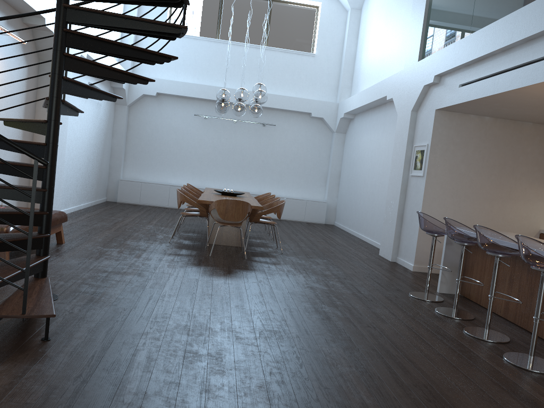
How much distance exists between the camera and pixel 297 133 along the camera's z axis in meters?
13.2

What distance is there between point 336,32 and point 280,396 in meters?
12.0

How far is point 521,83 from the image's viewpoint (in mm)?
5112

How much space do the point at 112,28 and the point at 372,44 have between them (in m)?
8.64

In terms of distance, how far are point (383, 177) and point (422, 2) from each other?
3343mm

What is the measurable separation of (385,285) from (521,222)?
116 inches

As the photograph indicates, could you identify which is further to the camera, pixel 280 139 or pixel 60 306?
pixel 280 139

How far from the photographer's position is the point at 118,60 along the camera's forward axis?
1208 centimetres

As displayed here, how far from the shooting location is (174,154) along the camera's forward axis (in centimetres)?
1284

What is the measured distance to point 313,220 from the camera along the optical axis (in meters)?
12.9

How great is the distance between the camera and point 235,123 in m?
13.0

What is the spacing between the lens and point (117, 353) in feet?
10.0

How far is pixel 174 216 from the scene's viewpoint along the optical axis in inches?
425

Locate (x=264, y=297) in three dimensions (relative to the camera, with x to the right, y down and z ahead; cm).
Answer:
(-7, 95, 482)

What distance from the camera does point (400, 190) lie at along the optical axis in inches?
312

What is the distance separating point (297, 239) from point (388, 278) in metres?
3.03

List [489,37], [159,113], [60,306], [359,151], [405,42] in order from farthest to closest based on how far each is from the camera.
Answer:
1. [159,113]
2. [359,151]
3. [405,42]
4. [489,37]
5. [60,306]

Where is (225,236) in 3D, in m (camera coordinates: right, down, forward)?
(-0.75, 0.52, 7.65)

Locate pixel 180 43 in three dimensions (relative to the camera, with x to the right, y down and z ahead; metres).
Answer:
(-2.45, -4.30, 12.62)

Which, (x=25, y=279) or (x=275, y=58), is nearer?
(x=25, y=279)

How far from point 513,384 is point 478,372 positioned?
0.24 meters

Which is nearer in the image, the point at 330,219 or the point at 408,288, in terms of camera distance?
the point at 408,288

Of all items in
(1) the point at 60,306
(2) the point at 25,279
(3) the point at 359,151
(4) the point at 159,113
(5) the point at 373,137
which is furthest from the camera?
(4) the point at 159,113
